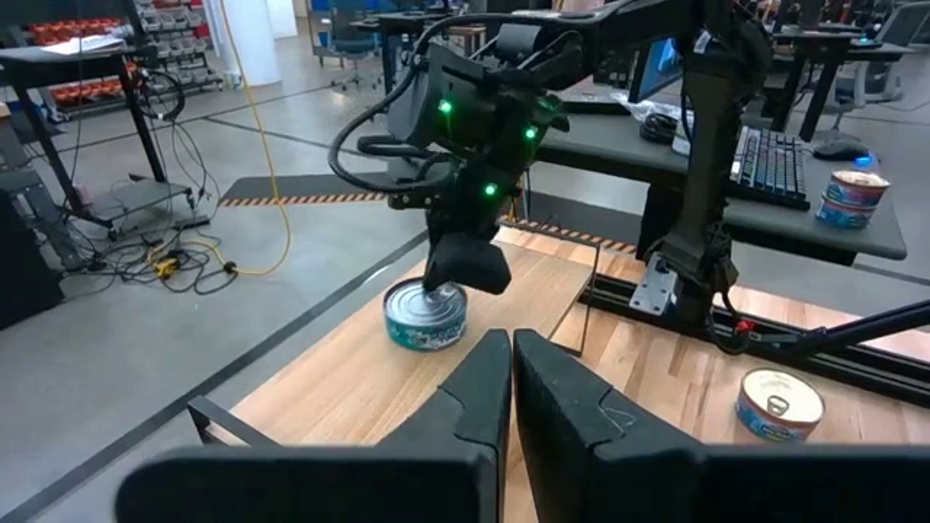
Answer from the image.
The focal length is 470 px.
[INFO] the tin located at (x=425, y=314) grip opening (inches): 3
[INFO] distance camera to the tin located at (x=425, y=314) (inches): 18
